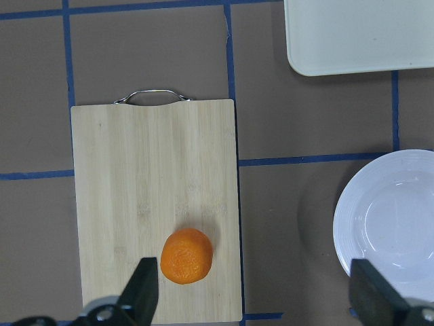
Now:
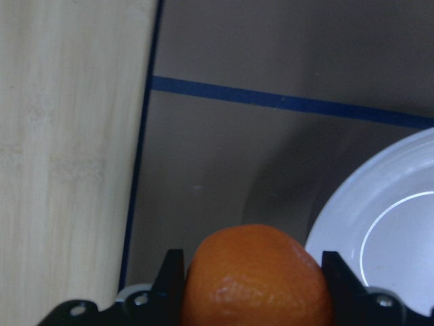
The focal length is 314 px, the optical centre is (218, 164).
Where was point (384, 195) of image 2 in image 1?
[363, 194]
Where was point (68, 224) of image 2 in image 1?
[212, 238]
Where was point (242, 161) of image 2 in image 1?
[290, 192]
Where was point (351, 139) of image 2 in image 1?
[341, 170]
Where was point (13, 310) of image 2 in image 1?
[190, 290]
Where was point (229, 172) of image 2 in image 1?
[284, 198]
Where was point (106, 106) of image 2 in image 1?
[223, 178]
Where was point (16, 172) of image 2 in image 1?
[186, 216]
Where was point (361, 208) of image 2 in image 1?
[353, 202]
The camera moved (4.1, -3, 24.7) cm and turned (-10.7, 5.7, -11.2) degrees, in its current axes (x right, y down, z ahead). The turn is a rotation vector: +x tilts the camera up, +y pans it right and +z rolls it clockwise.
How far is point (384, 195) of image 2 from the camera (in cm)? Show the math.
In image 1: (363, 194)
Lens distortion: small
Corrected for the turn = (363, 194) rotated by (10.7, -5.7, 11.2) degrees = (323, 159)
Disparity in x = 323 − 384 = -61 px
Pixels from centre = 323 − 218 = 105 px
Depth = (focal length × move right − pixels from centre × move ahead) ÷ disparity = (314 × 4.1 − 105 × 24.7) ÷ (-61) = (1287.4 − 2593.5) ÷ (-61) = -1306.1 ÷ (-61) = 21.4 cm
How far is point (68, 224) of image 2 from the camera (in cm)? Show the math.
In image 1: (212, 238)
Lens distortion: small
Corrected for the turn = (212, 238) rotated by (10.7, -5.7, 11.2) degrees = (173, 173)
Disparity in x = 173 − 68 = 105 px
Pixels from centre = 173 − 218 = -45 px
Depth = (focal length × move right − pixels from centre × move ahead) ÷ disparity = (314 × 4.1 − (-45) × 24.7) ÷ 105 = (1287.4 − (-1111.5)) ÷ 105 = 2398.9 ÷ 105 = 22.8 cm
